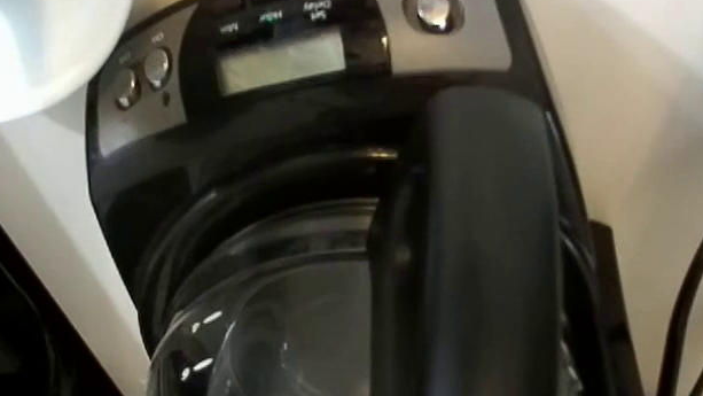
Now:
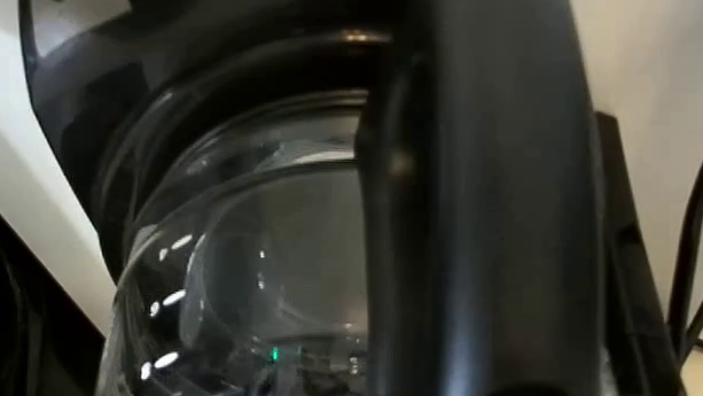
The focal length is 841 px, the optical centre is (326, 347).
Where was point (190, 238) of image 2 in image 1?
[221, 314]
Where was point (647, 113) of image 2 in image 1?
[639, 225]
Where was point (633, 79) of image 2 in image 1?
[625, 196]
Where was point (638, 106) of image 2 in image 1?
[631, 219]
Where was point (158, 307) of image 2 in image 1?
[189, 372]
